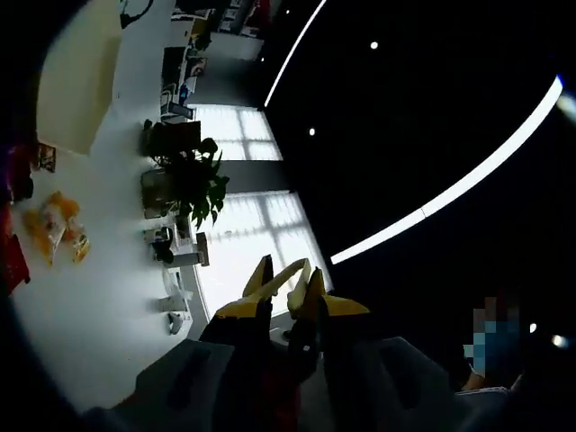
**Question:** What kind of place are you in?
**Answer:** I'm in an indoor room that looks like an office, with bright windows and long strip lights on a dark ceiling.

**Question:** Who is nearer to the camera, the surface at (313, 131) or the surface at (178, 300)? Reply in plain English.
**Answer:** When the surface at (313, 131) and the surface at (178, 300) are compared by distance to the camera, the closer is the surface at (178, 300).

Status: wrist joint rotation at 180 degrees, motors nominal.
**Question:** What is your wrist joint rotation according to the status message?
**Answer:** My wrist joint rotation is 180 degrees.

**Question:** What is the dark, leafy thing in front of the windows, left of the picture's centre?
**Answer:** It's a potted plant with green leaves.

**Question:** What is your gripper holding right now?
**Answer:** Nothing that I can see.

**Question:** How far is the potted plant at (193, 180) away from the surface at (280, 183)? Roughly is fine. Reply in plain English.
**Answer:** distance from the potted plant at (193, 180) to the surface at (280, 183) is roughly 8 feet

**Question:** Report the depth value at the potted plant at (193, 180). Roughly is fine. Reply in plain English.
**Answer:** The z-distance from the camera to the potted plant at (193, 180) is 2 feet.

